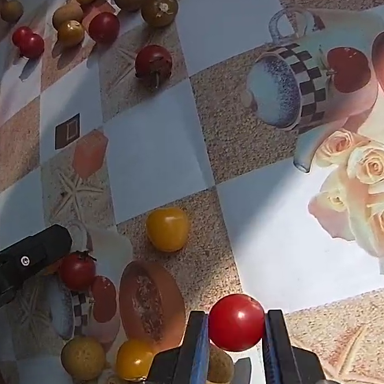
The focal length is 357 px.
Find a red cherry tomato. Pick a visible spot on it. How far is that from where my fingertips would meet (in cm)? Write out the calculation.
Where the fingertips would meet: at (236, 330), depth ≈ 12.9 cm
Red cherry tomato: at (237, 321), depth ≈ 11.0 cm
Forward = object depth - fingertip depth = 11.0 - 12.9 = -1.9 cm
Right of the fingertips ≈ 0.0 cm
Down from the fingertips ≈ -0.8 cm
Straight-line distance = √(forward² + right² + down²) = √((-1.9)² + 0.0² + (-0.8)²) = 2.1 cm
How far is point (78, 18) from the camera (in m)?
0.221
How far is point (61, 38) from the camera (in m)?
0.216
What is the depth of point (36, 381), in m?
0.208
